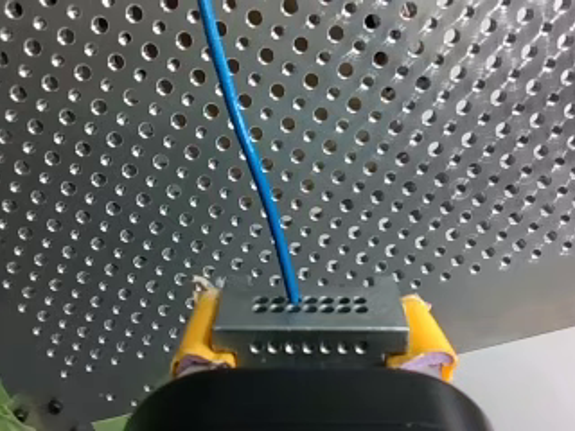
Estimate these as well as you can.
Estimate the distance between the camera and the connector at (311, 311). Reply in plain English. Somewhere near 11.5 centimetres.
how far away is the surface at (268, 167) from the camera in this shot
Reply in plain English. Depth: 33.2 centimetres.
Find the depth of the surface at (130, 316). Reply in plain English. It's about 37.5 centimetres away.
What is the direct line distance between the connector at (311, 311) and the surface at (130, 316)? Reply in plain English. Roughly 28.9 centimetres in a straight line.
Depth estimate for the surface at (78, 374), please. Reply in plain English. That's 39.7 centimetres.
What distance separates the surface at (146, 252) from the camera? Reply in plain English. About 35.4 centimetres from the camera.
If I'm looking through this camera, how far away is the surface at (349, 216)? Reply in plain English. It's about 34.2 centimetres away.
